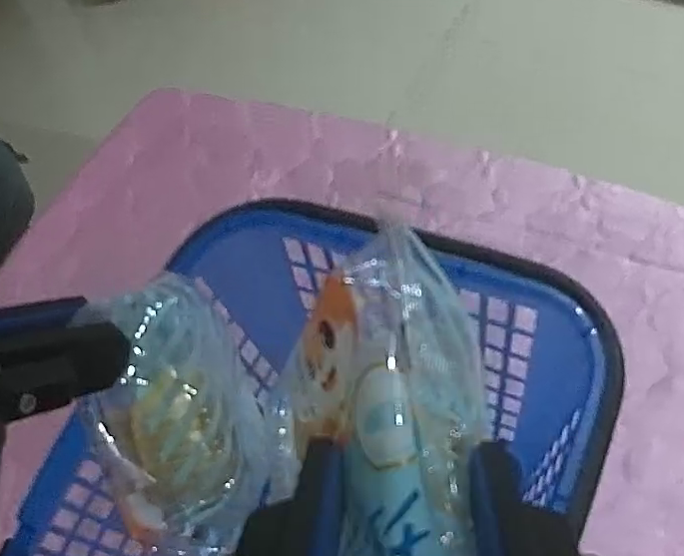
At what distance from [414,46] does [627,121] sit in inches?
18.57

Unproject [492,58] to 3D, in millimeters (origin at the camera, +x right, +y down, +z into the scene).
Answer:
(294, -443, 1145)

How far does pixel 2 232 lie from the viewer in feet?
2.28

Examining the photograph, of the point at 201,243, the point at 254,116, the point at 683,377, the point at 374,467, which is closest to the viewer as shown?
the point at 374,467

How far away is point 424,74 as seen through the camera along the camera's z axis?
1154 millimetres

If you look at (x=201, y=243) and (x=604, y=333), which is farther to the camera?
(x=201, y=243)

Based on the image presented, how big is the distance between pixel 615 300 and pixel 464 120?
31.25 inches

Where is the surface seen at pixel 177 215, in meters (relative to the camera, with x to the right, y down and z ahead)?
(-0.122, -0.046, 0.438)

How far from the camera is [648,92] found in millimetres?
1015

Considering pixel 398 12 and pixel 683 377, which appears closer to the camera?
pixel 683 377

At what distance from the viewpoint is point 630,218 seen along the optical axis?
0.36m

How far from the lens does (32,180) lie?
4.125ft

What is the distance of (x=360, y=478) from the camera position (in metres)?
0.12

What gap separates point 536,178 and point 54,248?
36.6 centimetres

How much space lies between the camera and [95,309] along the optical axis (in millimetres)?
135

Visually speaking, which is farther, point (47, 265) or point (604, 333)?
point (47, 265)

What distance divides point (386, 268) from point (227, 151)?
1.172 feet

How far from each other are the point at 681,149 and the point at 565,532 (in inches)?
40.94

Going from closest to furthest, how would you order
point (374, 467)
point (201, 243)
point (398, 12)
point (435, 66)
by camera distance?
point (374, 467)
point (201, 243)
point (435, 66)
point (398, 12)

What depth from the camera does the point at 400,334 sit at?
0.414ft

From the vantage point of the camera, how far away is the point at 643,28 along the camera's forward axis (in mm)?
1124

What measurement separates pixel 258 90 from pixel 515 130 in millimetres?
542

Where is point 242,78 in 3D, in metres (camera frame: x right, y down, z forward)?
(-0.223, -0.434, 1.276)
